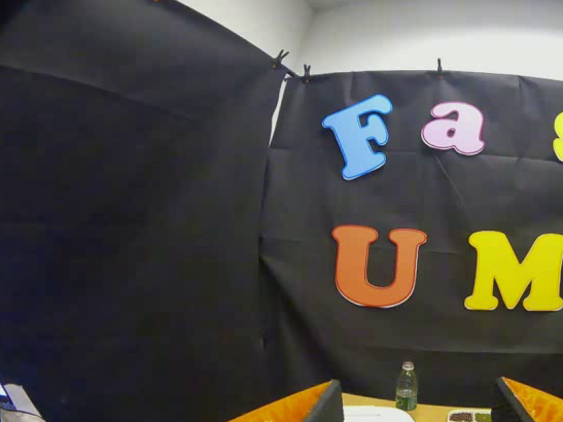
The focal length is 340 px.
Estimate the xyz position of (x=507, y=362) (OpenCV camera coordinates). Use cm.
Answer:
(63.0, 52.7, 70.3)

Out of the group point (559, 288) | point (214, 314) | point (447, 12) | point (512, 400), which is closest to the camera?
point (512, 400)

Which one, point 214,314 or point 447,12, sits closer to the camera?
point 214,314

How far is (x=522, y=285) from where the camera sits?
73.5 cm

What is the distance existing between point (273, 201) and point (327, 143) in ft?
0.980

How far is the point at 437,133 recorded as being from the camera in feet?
3.189

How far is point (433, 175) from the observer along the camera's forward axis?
3.153ft

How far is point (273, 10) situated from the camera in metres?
1.709

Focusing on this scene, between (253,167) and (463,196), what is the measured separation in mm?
709

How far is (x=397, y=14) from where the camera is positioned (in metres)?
1.535

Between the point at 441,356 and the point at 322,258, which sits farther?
the point at 322,258

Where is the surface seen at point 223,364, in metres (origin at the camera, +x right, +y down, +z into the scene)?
(-0.234, 0.533, 0.960)

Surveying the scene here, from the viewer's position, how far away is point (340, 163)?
44.18 inches

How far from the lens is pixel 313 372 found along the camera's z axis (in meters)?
0.990

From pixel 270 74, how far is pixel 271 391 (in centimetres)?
131.2

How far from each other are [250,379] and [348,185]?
824 millimetres

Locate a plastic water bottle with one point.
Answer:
(406, 386)

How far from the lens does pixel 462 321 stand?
0.813 m
